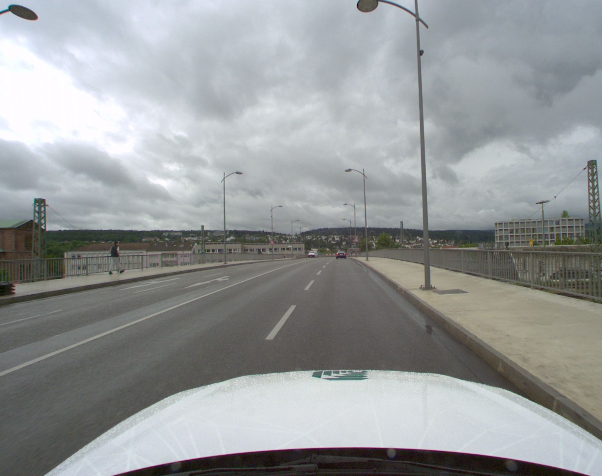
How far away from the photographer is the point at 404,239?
68.8 metres

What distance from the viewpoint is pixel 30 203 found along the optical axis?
80.7 feet

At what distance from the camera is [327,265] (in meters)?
25.5

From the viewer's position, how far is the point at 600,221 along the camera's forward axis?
805 inches

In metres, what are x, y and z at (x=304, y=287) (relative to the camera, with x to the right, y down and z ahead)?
(0.18, 1.78, 12.20)

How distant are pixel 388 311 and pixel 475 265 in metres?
5.83

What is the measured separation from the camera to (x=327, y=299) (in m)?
9.64

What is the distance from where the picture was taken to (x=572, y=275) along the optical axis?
659 centimetres

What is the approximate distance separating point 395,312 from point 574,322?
346 centimetres

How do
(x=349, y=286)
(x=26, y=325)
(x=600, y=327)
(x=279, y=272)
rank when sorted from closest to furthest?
(x=600, y=327), (x=26, y=325), (x=349, y=286), (x=279, y=272)

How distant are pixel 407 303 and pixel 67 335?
292 inches

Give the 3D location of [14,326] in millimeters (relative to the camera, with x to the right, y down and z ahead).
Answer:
(-6049, 1881, 7868)

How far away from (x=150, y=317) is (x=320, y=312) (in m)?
3.82

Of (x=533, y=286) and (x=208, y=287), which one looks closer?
(x=533, y=286)

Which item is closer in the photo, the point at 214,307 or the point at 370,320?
the point at 370,320

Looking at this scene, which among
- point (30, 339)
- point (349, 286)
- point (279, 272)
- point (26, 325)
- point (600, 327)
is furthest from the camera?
point (279, 272)

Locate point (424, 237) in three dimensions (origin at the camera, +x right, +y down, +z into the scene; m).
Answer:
(3.61, -0.01, 9.52)

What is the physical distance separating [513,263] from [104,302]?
1194 centimetres

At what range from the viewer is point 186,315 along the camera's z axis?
8171mm

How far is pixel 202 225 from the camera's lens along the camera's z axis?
73.6 meters

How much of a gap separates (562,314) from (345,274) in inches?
464

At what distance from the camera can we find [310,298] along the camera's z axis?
995 centimetres

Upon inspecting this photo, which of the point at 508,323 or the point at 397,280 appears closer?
the point at 508,323
